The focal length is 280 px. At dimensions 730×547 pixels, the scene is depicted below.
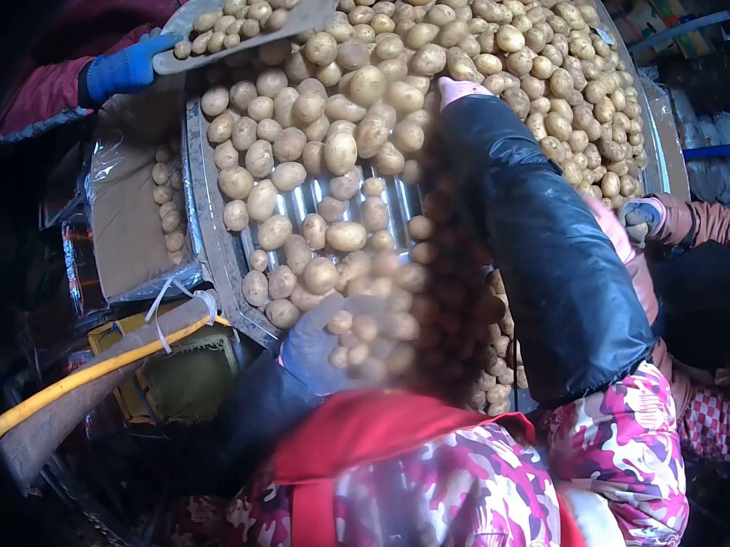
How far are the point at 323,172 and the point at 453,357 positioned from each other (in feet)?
1.148

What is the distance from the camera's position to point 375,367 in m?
0.436

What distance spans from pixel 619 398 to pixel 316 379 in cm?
29.0

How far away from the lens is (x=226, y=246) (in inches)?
14.73

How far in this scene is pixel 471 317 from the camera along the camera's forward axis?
42.2 cm

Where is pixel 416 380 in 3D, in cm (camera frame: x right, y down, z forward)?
(8.3, 17.8, 43.8)

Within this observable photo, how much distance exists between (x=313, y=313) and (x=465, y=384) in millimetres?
330

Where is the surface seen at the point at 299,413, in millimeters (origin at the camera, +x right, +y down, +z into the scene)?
(-76, 154, 280)

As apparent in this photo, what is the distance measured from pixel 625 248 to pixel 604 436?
298 mm

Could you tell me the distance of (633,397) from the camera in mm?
107

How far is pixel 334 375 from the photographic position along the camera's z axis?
0.312m

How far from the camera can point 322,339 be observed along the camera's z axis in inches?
12.20

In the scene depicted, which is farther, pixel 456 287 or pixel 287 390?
pixel 456 287

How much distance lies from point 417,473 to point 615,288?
0.187 metres

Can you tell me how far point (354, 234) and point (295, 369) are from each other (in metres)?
0.186

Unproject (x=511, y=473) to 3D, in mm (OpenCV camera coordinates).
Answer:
(87, 125, 124)

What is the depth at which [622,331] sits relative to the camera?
12.8 centimetres

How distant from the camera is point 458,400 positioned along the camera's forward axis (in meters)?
0.460

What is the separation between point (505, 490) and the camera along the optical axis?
0.109 metres

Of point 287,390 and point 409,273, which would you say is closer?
point 287,390
